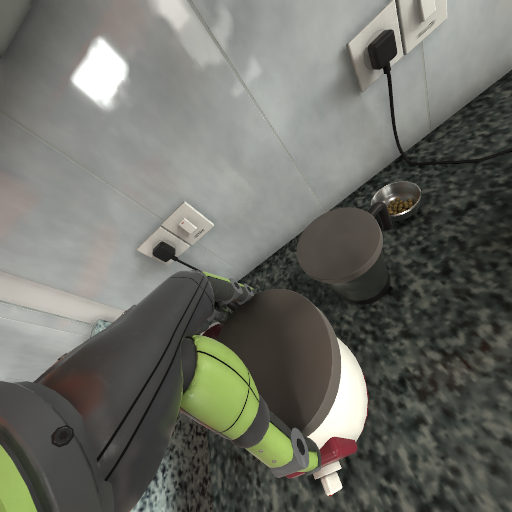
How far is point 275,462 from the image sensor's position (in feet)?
0.352

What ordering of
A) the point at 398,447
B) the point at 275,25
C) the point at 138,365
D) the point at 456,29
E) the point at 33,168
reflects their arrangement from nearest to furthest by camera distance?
the point at 138,365 < the point at 398,447 < the point at 275,25 < the point at 33,168 < the point at 456,29

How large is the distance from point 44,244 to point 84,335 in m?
0.332

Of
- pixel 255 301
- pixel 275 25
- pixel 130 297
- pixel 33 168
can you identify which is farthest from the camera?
pixel 130 297

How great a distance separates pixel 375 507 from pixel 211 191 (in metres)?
0.558

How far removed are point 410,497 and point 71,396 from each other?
42.4 cm

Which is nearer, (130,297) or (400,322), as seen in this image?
(400,322)

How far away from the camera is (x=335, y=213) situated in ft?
1.229

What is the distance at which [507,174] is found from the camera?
1.267 feet

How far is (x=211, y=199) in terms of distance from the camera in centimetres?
48.0

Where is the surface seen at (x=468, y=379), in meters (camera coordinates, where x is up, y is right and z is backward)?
(-0.166, 0.285, -0.299)

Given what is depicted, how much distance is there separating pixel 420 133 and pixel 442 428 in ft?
1.869

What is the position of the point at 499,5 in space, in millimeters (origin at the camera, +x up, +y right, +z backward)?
(438, 426, -390)

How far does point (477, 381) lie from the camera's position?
0.294m

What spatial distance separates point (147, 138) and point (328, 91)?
33.2cm

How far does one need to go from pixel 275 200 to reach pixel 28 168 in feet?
1.459

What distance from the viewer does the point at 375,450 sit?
1.051 ft

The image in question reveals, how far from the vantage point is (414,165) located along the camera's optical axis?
503mm

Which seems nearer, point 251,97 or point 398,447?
point 398,447

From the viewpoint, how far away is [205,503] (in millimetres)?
545

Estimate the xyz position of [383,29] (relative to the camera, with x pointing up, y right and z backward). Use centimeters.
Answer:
(36.6, 20.6, -36.1)

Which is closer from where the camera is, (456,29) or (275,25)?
(275,25)

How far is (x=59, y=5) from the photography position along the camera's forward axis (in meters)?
0.267
